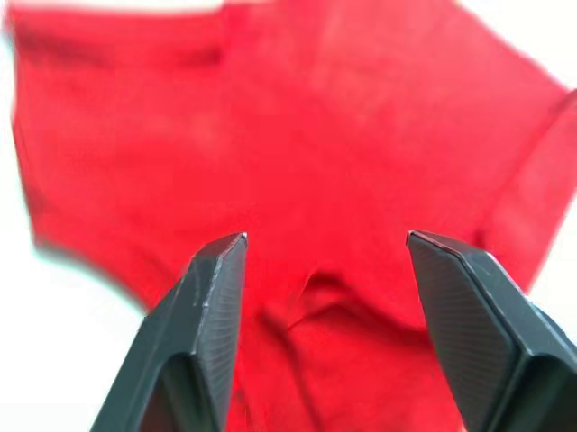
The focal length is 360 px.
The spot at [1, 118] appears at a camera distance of 194 mm.
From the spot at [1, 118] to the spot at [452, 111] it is 290 mm.
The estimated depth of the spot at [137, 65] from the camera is 204 mm.
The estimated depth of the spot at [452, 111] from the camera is 263 mm.
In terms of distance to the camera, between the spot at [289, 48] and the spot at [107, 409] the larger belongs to the spot at [289, 48].
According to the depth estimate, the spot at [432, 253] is 83 mm from the camera.
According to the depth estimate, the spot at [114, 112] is 188 mm from the camera.
